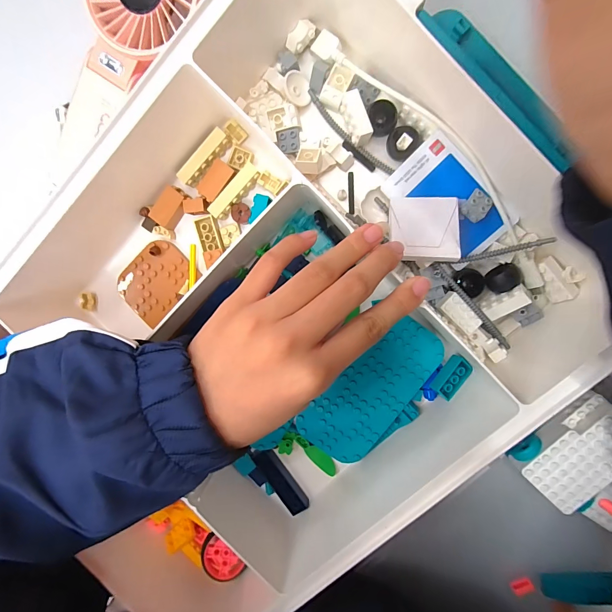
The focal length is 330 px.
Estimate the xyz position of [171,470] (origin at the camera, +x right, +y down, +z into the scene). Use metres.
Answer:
(-0.067, 0.082, 0.163)

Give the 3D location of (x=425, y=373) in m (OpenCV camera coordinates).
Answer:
(0.091, 0.052, 0.251)

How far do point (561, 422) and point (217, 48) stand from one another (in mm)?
342

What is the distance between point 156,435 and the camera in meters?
0.16

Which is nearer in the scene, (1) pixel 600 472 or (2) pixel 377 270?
(2) pixel 377 270

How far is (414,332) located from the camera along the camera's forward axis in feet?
0.81

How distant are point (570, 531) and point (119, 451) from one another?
34.8 cm

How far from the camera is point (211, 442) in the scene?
160 millimetres

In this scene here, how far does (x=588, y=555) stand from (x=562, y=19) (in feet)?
1.20

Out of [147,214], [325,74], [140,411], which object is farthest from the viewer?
[147,214]

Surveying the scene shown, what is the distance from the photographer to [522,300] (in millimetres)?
225

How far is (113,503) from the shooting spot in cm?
16.8

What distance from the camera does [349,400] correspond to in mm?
258

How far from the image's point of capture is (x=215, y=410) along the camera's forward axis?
163 millimetres

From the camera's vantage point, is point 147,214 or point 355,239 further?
point 147,214

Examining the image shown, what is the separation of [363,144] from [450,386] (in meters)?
0.19

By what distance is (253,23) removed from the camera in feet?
0.67

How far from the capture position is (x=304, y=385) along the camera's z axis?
15.5cm

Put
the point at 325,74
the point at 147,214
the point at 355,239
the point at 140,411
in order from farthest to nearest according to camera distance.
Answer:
the point at 147,214
the point at 325,74
the point at 355,239
the point at 140,411

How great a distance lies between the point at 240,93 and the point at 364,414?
0.26 m

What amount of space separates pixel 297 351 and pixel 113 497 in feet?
0.40

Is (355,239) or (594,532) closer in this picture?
(355,239)

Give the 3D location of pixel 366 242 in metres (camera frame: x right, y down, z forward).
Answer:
(0.034, -0.035, 0.182)
